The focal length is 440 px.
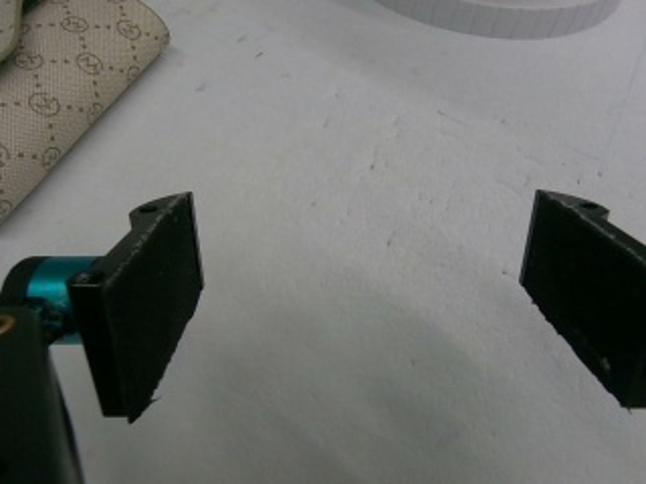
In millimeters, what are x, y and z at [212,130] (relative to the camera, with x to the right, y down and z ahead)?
(-42, -43, 168)

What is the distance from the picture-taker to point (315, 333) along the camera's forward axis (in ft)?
0.41

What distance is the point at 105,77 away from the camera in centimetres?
16.0

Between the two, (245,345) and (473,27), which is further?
(473,27)

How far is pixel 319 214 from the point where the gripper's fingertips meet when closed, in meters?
0.04

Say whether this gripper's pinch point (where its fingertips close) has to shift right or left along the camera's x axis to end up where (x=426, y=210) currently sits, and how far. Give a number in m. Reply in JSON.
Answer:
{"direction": "right", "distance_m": 0.026}

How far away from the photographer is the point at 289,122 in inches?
6.77

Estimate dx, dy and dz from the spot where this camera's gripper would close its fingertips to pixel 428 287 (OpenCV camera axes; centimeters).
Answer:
(2.3, 0.8, 2.2)

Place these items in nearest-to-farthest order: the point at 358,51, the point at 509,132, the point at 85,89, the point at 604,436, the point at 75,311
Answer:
the point at 75,311 → the point at 604,436 → the point at 85,89 → the point at 509,132 → the point at 358,51

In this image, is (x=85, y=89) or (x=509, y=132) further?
(x=509, y=132)

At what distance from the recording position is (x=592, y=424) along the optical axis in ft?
0.37

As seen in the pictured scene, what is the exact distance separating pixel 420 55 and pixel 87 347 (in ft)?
0.61

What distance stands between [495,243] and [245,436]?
97 mm

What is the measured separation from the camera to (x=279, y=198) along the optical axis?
151mm

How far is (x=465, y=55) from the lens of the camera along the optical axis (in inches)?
7.97

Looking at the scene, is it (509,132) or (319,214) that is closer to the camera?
(319,214)

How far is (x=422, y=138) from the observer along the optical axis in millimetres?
171

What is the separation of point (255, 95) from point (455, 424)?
14.1 cm

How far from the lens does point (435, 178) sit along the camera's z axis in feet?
0.52

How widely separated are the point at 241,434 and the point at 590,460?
0.09 meters

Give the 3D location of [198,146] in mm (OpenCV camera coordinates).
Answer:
(-46, -36, 163)

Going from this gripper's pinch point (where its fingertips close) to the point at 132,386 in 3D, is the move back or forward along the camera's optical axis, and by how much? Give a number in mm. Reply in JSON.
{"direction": "back", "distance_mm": 37}

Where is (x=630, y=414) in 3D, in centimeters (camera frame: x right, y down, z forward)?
(8.2, 4.6, 11.5)

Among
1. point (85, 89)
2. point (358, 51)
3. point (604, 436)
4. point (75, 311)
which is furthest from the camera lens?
point (358, 51)

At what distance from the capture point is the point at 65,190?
14.9 cm

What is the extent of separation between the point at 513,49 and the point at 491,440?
0.587ft

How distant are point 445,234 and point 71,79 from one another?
0.453ft
